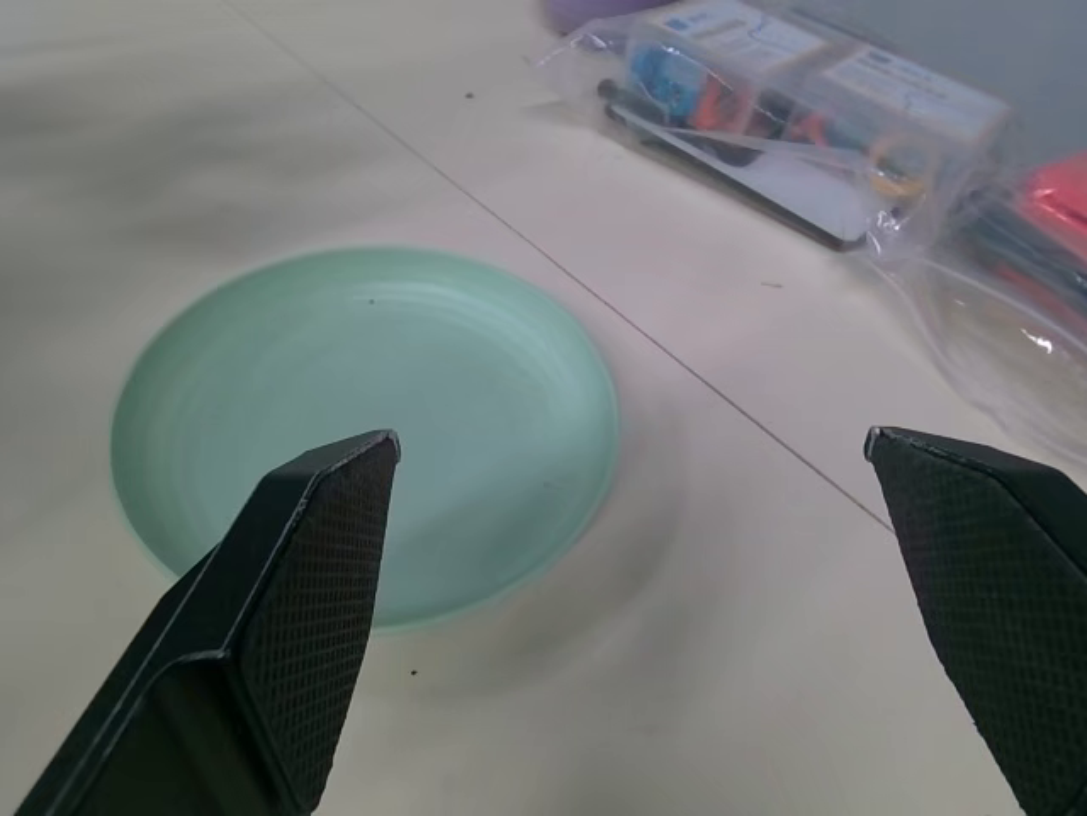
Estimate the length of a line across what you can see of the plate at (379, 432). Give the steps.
Actual span ~ 19.7 cm
Opposite edges: (135, 368), (607, 492)
Apparent span = sqrt((607 - 135)**2 + (492 - 368)**2) = 488 px
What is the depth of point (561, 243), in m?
0.400
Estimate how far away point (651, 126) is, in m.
0.461
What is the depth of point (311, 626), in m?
0.070
